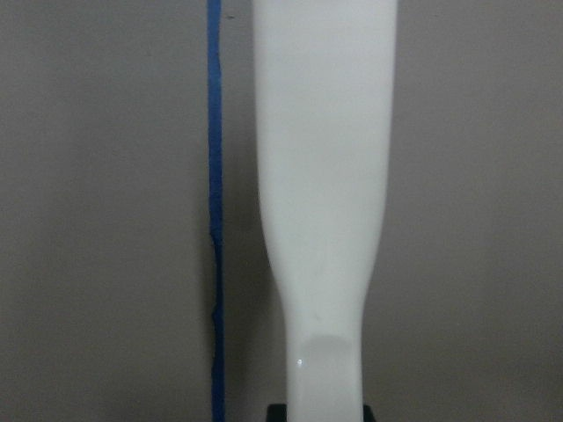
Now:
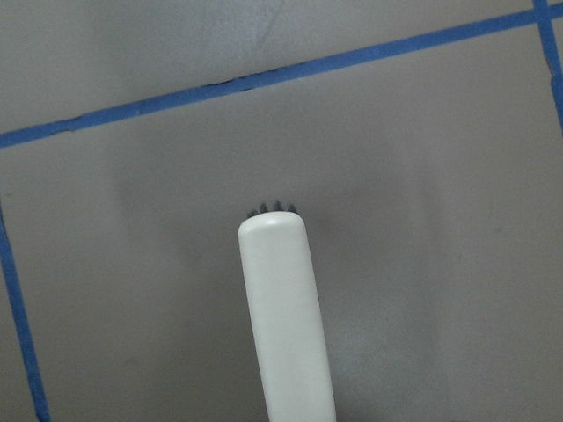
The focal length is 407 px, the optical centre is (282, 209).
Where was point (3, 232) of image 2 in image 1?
[217, 53]
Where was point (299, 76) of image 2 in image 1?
out of view
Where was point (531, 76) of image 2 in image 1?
out of view
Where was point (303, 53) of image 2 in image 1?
out of view
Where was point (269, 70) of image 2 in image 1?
out of view
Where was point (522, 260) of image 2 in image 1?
out of view
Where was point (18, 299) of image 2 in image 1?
[218, 121]
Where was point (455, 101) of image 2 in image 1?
out of view
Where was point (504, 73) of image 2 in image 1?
out of view
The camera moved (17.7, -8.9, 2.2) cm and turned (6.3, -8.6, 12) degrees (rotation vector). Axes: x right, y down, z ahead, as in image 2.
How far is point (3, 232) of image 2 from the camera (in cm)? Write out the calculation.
Match in image 1: (217, 53)
Lens distortion: small
Without the rotation = (217, 53) rotated by (-6.3, 8.6, -12) degrees = (255, 114)
Disparity in x = 255 − 3 = 252 px
Pixels from centre = 255 − 282 = -27 px
Depth = (focal length × move right − pixels from centre × move ahead) / disparity = (407 × 17.7 − (-27) × 2.2) / 252 = (7203.9 − (-59.4)) / 252 = 7263.3 / 252 = 28.8 cm
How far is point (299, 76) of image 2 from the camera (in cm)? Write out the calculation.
Match in image 1: out of view, so can't triangulate
Depth by eye ≈ 28.2 cm
